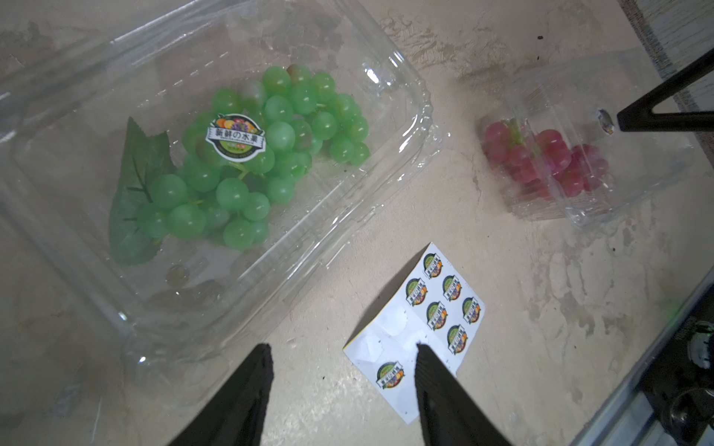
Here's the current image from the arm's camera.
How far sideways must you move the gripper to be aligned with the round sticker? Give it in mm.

left 50

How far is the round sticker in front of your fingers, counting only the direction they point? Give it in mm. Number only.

55

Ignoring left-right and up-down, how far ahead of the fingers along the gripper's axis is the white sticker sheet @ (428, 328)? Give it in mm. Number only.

80

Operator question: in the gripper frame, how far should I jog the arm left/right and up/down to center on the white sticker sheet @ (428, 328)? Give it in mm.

right 68 / down 79

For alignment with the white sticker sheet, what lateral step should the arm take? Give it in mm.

right 68

